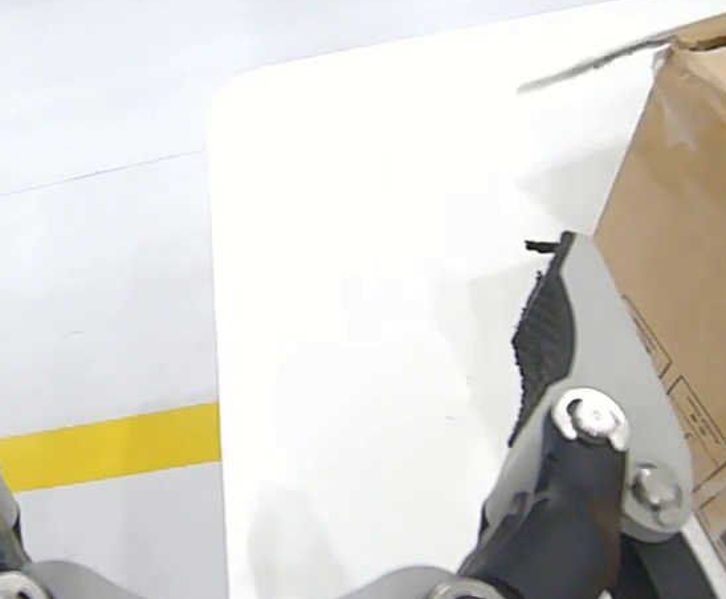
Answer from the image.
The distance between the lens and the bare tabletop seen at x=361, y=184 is 39.6 cm.
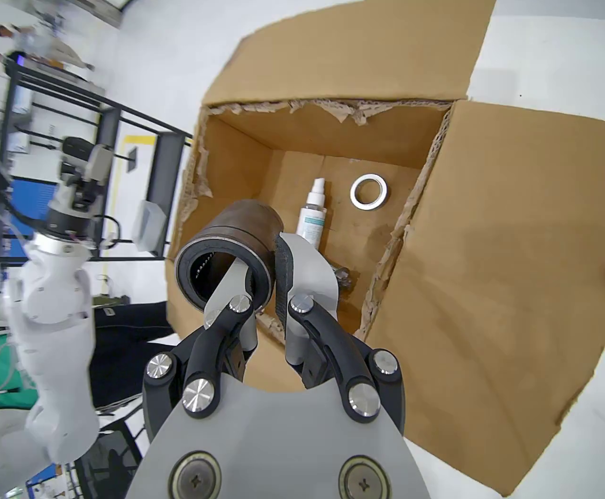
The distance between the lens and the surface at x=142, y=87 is 224.0 cm.
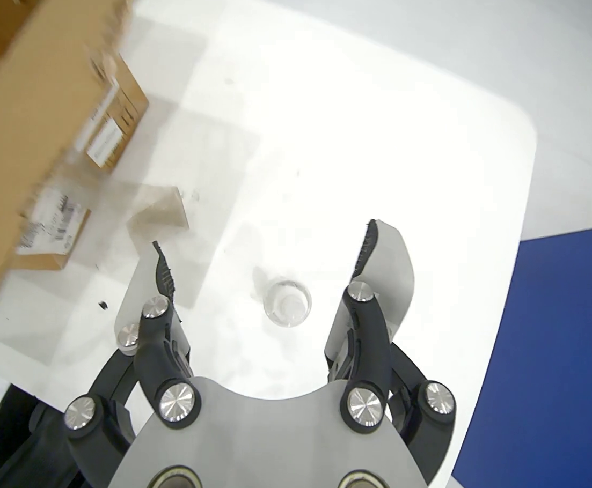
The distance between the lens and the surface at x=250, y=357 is 28.8 cm.
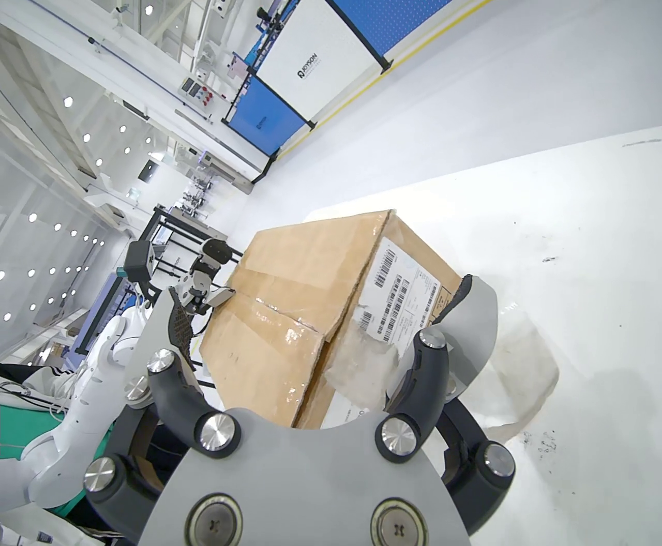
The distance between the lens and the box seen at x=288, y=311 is 24.9 cm.
